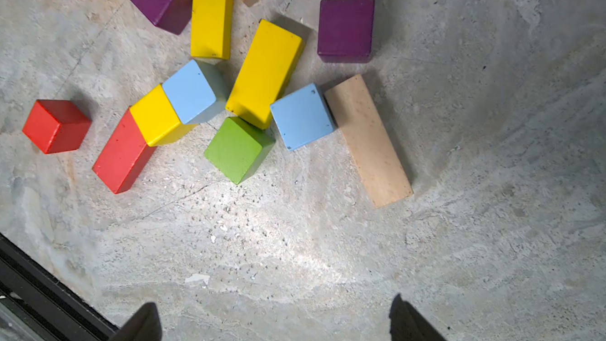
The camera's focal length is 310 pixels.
From the camera's view, a person staring at the red block located at 56,128 hears 'look at the blue cube located at 301,114'. Which way do they turn, right or left?
a. left
b. right
b
From the camera's view, does putting your hand on the right side of the green cube located at 240,145 and pushing move the green cube located at 240,145 toward the red block located at 56,128?
a. yes
b. no
a
